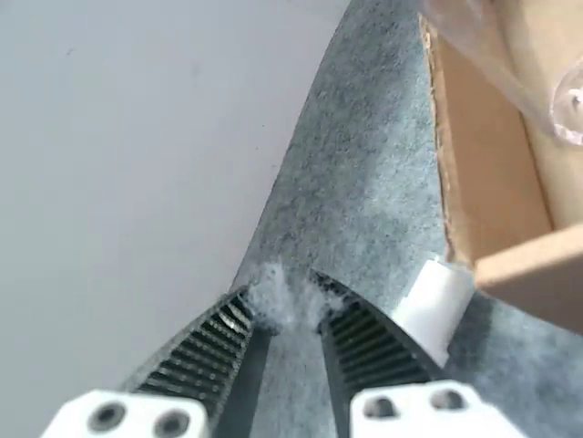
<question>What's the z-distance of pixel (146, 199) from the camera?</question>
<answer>The camera is 273 millimetres from pixel (146, 199).</answer>
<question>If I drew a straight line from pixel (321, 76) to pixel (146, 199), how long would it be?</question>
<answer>~160 millimetres</answer>
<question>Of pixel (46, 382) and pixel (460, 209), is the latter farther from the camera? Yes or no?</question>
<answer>no</answer>
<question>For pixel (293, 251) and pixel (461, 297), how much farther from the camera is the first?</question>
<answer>Just about 116 millimetres.</answer>
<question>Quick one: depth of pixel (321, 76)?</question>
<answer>Roughly 317 millimetres from the viewpoint.</answer>
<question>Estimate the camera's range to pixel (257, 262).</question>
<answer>275 millimetres, roughly.</answer>
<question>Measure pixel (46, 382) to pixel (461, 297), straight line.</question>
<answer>About 254 millimetres.</answer>
